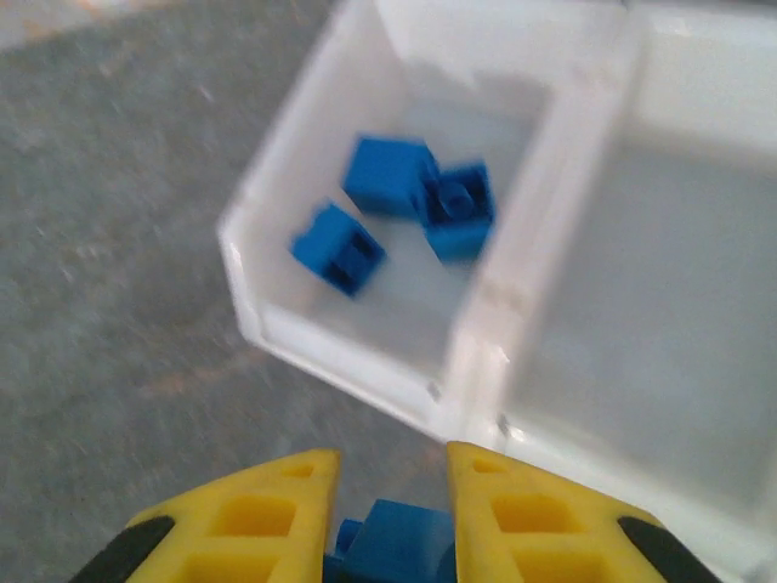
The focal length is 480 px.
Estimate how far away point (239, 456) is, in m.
0.256
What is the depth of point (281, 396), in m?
0.259
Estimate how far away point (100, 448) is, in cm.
28.5
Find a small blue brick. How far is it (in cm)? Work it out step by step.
Position in the image: (390, 170)
Edges: (386, 214), (394, 139)
Size in pixels = √((394 − 386)² + (214 − 139)²) = 75 px
Physical size ≈ 3.9 cm
Depth = focal length × physical size ÷ size in pixels = 480 × 3.9 ÷ 75 = 25.0 cm
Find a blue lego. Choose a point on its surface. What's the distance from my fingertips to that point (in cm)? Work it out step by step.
Where the fingertips would meet: at (395, 466), depth ≈ 9.3 cm
Blue lego: at (338, 249), depth ≈ 22.2 cm
Ahead = object depth − fingertip depth = 22.2 − 9.3 = 12.9 cm
Right of the fingertips ≈ -2.6 cm
Down from the fingertips ≈ -5.3 cm
Straight-line distance = √(ahead² + right² + down²) = √(12.9² + (-2.6)² + (-5.3)²) = 14.2 cm
